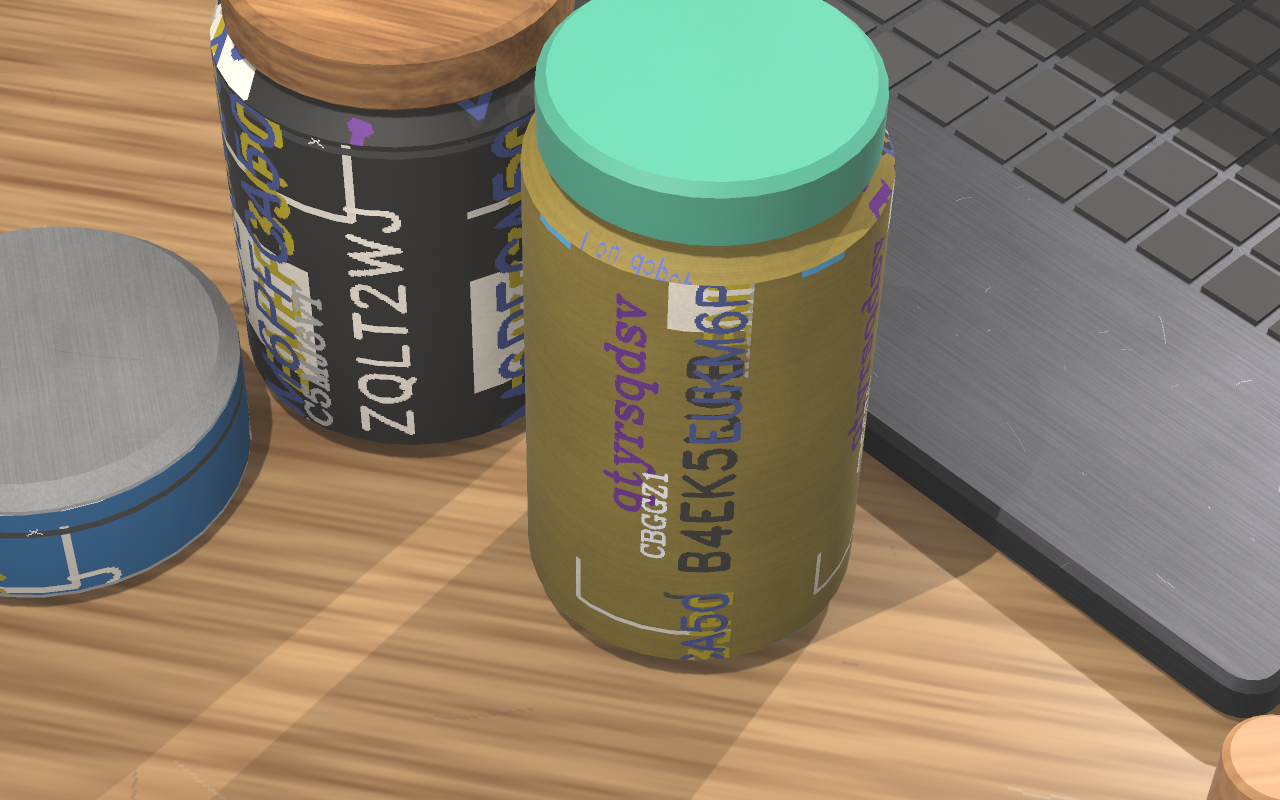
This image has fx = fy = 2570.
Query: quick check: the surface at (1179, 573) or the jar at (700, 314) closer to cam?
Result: The jar at (700, 314).
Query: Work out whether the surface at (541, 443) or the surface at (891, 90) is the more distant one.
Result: The surface at (891, 90).
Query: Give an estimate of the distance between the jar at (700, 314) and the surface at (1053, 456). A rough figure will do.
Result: 13 cm.
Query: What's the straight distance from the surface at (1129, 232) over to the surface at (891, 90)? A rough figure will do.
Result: 7 cm.
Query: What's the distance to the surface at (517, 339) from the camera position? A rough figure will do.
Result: 56 cm.
